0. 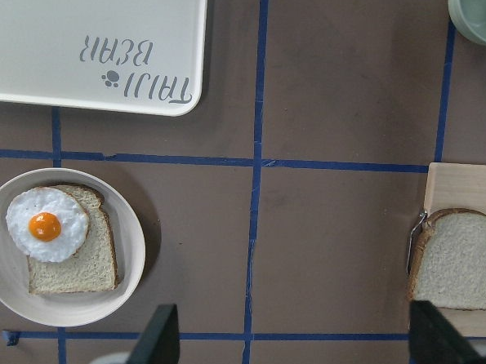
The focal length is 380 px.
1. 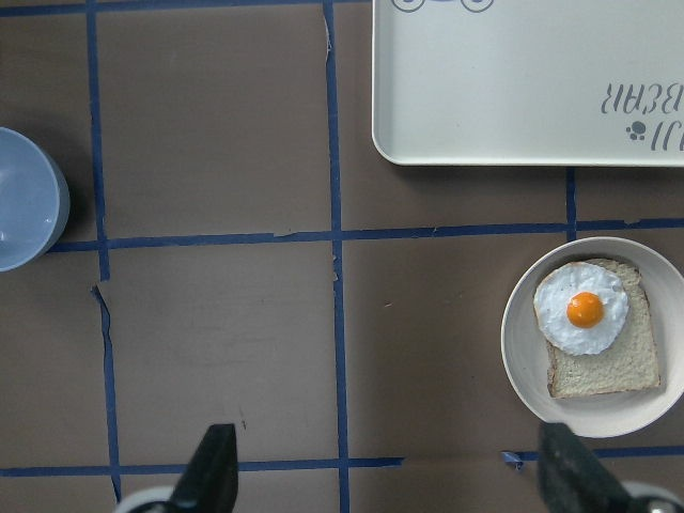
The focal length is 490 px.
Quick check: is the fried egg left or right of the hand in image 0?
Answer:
Left
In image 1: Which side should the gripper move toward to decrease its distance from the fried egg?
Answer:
Right
